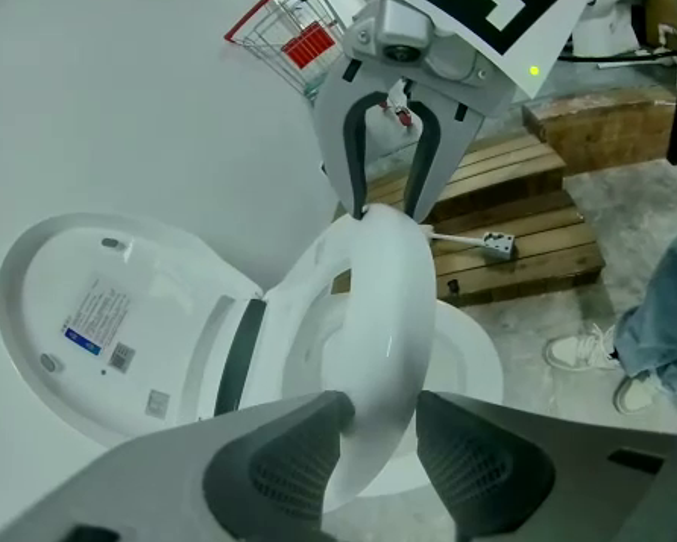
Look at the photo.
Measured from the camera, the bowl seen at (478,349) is 0.28 meters away.
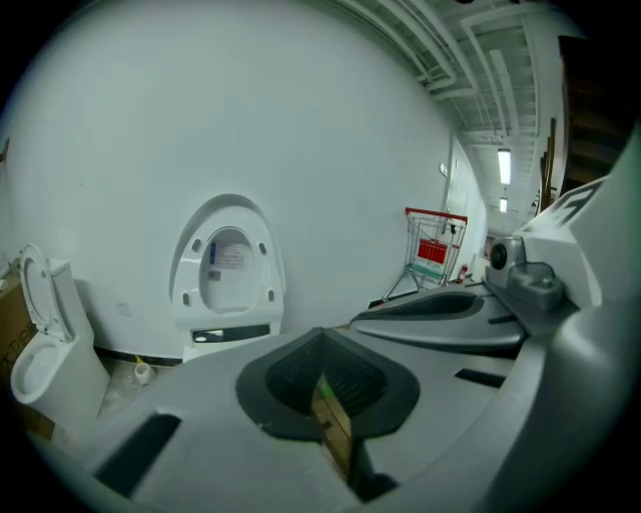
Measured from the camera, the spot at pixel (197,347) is 0.42 meters away.
